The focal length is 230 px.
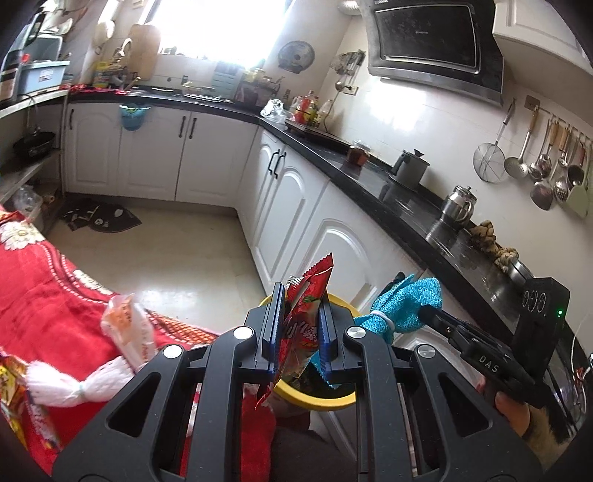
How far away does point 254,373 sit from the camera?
0.067 metres

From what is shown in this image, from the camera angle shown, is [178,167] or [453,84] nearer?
[453,84]

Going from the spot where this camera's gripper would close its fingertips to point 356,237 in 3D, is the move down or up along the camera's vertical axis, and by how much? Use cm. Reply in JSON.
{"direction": "up", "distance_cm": 3.2}

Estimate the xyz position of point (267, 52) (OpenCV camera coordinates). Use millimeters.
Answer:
(-239, -1481, 1391)

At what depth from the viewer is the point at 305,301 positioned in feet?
0.344

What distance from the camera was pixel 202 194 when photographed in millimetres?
1377

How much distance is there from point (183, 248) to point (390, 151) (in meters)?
1.258

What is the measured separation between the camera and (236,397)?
0.172ft

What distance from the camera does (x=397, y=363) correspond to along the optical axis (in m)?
0.068

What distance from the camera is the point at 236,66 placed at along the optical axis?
135.4cm

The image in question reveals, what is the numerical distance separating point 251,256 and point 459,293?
116.3 cm

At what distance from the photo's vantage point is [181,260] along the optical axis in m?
1.085

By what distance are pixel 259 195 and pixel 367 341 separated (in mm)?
1117

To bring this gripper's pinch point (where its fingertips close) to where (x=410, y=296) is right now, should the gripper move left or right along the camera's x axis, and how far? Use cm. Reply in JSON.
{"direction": "right", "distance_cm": 11.6}

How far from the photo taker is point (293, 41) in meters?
1.352

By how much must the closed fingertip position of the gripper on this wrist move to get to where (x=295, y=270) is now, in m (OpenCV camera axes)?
(-0.005, 0.085, 0.665)

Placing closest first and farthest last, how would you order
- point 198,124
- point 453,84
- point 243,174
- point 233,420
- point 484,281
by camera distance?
point 233,420, point 484,281, point 453,84, point 198,124, point 243,174

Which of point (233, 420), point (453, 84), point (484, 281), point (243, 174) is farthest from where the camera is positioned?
point (243, 174)

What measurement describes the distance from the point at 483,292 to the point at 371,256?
0.275 meters

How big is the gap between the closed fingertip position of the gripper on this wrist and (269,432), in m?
0.254

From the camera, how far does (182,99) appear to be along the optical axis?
3.288 feet

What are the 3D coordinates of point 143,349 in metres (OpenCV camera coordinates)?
(-0.158, 0.117, 0.176)

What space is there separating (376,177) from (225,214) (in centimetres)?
111.1

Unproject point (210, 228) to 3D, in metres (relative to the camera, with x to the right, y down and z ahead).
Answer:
(-0.552, -0.052, 1.391)

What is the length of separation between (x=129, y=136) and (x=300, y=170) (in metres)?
1.015

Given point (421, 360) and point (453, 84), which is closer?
point (421, 360)

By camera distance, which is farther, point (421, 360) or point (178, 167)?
point (178, 167)
